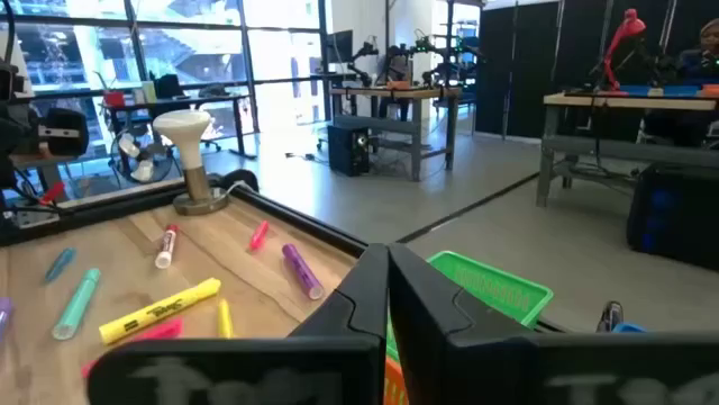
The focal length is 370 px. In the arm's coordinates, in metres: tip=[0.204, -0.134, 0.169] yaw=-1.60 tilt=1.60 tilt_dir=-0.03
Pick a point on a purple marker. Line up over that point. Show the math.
Purple marker: pixel (312, 288)
Where the gripper would land: below the image
Gap right in the image ≈ -0.070 m
Gap up in the image ≈ 0.252 m
Image right, in the arm's axes = (cos(yaw), sin(yaw)) = (cos(-1.60), sin(-1.60)) = (-0.029, -1.000)
Image up, in the arm's axes = (-sin(yaw), cos(yaw)) = (1.000, -0.029)
Move = gap right × image right + gap up × image up = -0.070 × (-0.029, -1.000) + 0.252 × (1.000, -0.029) = (0.254, 0.063) m
Target = tip + move = (0.204, -0.134) + (0.254, 0.063) = (0.458, -0.071) m
Distance to move = √(0.254² + 0.063²) = 0.262 m
Lined up before moving (within 0.02 m)? 0.262 ≥ 0.02, so no
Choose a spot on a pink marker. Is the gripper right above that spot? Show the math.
Pink marker: pixel (169, 330)
Where the gripper would land: below the image
Gap right in the image ≈ -0.206 m
Gap up in the image ≈ 0.197 m
Image right, in the arm's axes = (cos(yaw), sin(yaw)) = (cos(-1.60), sin(-1.60)) = (-0.029, -1.000)
Image up, in the arm's axes = (-sin(yaw), cos(yaw)) = (1.000, -0.029)
Move = gap right × image right + gap up × image up = -0.206 × (-0.029, -1.000) + 0.197 × (1.000, -0.029) = (0.203, 0.200) m
Target = tip + move = (0.204, -0.134) + (0.203, 0.200) = (0.407, 0.066) m
Distance to move = √(0.203² + 0.200²) = 0.285 m
Lined up (within 0.02 m)? 0.285 ≥ 0.02, so no
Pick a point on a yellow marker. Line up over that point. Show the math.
Yellow marker: pixel (126, 325)
Where the gripper would land: below the image
Gap right in the image ≈ -0.247 m
Gap up in the image ≈ 0.197 m
Image right, in the arm's axes = (cos(yaw), sin(yaw)) = (cos(-1.60), sin(-1.60)) = (-0.029, -1.000)
Image up, in the arm's axes = (-sin(yaw), cos(yaw)) = (1.000, -0.029)
Move = gap right × image right + gap up × image up = -0.247 × (-0.029, -1.000) + 0.197 × (1.000, -0.029) = (0.204, 0.241) m
Target = tip + move = (0.204, -0.134) + (0.204, 0.241) = (0.408, 0.107) m
Distance to move = √(0.204² + 0.241²) = 0.316 m
Lined up before moving (within 0.02 m)? 0.316 ≥ 0.02, so no
